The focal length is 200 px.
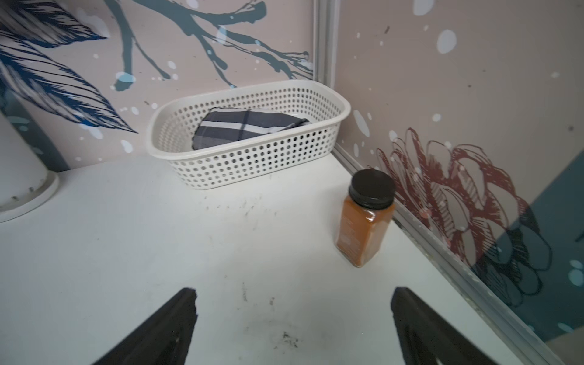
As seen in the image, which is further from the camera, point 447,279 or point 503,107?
point 447,279

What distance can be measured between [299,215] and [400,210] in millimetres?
176

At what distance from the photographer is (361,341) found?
19.8cm

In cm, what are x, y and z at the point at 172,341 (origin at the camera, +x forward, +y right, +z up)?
(8.0, -4.6, -5.8)

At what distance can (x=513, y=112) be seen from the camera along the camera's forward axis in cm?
20.4

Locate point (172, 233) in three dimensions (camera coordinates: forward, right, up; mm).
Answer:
(292, -168, -68)

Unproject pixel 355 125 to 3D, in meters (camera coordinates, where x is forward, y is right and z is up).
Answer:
(0.450, 0.143, 0.116)

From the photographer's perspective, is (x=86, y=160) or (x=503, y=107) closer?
(x=503, y=107)

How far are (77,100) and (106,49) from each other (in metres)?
0.110

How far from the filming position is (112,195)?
13.75 inches

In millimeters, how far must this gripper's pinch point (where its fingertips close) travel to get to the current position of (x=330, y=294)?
157

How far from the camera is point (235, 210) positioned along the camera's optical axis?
1.052 ft

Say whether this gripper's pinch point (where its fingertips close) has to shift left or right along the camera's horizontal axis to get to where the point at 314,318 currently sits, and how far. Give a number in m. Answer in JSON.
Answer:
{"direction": "right", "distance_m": 0.024}

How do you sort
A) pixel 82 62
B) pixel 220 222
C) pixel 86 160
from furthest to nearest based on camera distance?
pixel 86 160 > pixel 82 62 > pixel 220 222

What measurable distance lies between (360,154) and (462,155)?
0.203 m

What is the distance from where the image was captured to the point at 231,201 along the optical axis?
33.7cm

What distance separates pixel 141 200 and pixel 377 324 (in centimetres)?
37.8

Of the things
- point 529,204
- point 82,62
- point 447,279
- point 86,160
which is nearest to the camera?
point 529,204

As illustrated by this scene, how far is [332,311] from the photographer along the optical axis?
8.57 inches

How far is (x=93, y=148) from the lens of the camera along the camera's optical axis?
44.0 cm

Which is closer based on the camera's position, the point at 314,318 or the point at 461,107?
the point at 314,318

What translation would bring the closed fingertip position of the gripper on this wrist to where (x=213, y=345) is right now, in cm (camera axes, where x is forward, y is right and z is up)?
(10.2, -7.4, -9.7)

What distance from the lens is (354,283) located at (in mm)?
238

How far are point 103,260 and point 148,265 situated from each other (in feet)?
0.202

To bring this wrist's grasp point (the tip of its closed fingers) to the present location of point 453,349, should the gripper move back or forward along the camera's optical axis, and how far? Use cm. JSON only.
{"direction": "back", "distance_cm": 3.5}

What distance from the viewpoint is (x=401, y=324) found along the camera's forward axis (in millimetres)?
86

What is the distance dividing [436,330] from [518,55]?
264 millimetres
